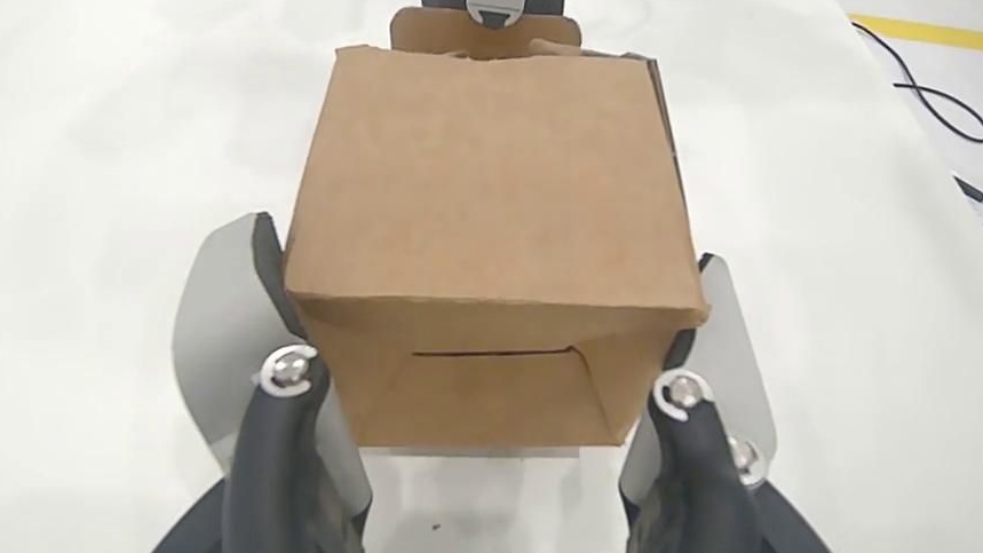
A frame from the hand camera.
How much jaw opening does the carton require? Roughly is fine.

roughly 8 centimeters

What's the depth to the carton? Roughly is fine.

roughly 12 centimeters

